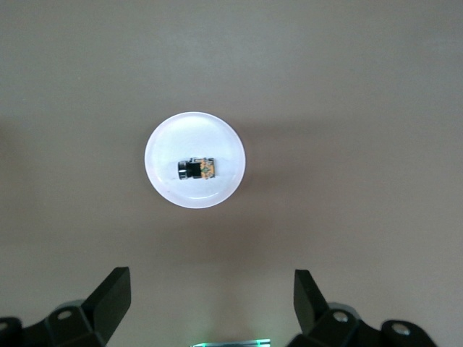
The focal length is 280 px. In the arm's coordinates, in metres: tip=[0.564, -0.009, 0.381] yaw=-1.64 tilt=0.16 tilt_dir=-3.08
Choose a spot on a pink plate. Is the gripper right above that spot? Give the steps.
Pink plate: at (217, 134)
Going straight down, the gripper lands at: (221, 152)
Gap right in the picture ≈ -0.006 m
Gap up in the picture ≈ 0.035 m
Picture right, in the arm's axes = (cos(yaw), sin(yaw)) = (cos(-1.64), sin(-1.64)) = (-0.069, -0.998)
Picture up, in the arm's axes = (-sin(yaw), cos(yaw)) = (0.998, -0.069)
Move = gap right * picture right + gap up * picture up = -0.006 * (-0.069, -0.998) + 0.035 * (0.998, -0.069) = (0.035, 0.004) m
Target = tip + move = (0.564, -0.009) + (0.035, 0.004) = (0.599, -0.005) m
Distance to move = sqrt(0.035^2 + 0.004^2) = 0.035 m
Lined up (within 0.02 m)? 0.035 >= 0.02, so no
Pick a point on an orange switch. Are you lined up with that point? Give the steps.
Orange switch: at (197, 169)
Going straight down, the gripper lands at: (221, 152)
Gap right in the picture ≈ -0.044 m
Gap up in the picture ≈ -0.026 m
Picture right, in the arm's axes = (cos(yaw), sin(yaw)) = (cos(-1.64), sin(-1.64)) = (-0.069, -0.998)
Picture up, in the arm's axes = (-sin(yaw), cos(yaw)) = (0.998, -0.069)
Move = gap right * picture right + gap up * picture up = -0.044 * (-0.069, -0.998) + (-0.026) * (0.998, -0.069) = (-0.023, 0.046) m
Target = tip + move = (0.564, -0.009) + (-0.023, 0.046) = (0.541, 0.037) m
Distance to move = sqrt((-0.023)^2 + 0.046^2) = 0.051 m
Lined up (within 0.02 m)? 0.051 >= 0.02, so no
